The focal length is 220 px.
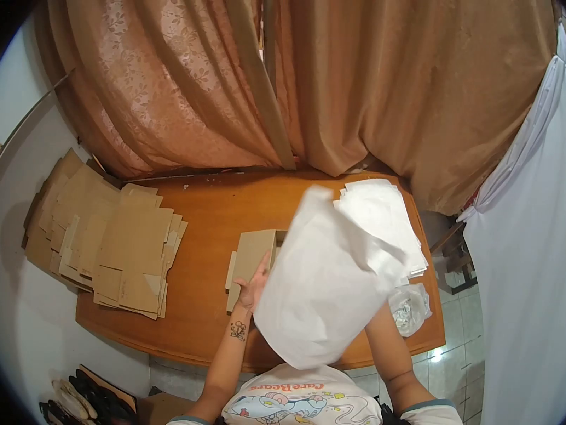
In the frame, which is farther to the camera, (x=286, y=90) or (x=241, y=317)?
(x=286, y=90)

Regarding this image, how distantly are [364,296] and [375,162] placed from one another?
0.902m

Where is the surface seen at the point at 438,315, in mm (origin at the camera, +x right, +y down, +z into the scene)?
(552, 375, 572)

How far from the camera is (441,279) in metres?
1.291

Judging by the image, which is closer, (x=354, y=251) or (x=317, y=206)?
(x=354, y=251)

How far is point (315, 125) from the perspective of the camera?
67.5 cm

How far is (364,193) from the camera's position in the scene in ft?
2.751

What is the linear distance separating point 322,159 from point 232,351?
71.5 centimetres

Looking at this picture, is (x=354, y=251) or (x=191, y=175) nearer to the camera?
(x=354, y=251)

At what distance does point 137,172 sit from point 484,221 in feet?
5.479

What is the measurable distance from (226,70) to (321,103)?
0.298 m

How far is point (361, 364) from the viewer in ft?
1.817

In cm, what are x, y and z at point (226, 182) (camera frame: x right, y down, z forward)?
(-24.6, -13.0, 92.4)

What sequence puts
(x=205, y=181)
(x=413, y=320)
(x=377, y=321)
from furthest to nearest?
(x=205, y=181) > (x=413, y=320) > (x=377, y=321)

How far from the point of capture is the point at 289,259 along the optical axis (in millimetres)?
318

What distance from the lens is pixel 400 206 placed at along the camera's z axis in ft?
2.635

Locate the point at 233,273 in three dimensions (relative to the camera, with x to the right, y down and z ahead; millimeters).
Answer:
(-158, 193, 663)

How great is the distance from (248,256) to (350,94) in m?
0.627

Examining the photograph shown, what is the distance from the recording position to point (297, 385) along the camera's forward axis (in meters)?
0.255

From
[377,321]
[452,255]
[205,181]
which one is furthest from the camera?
[452,255]

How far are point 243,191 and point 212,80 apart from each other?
0.477m

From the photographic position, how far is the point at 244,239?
734 millimetres

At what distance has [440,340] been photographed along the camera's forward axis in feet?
1.697
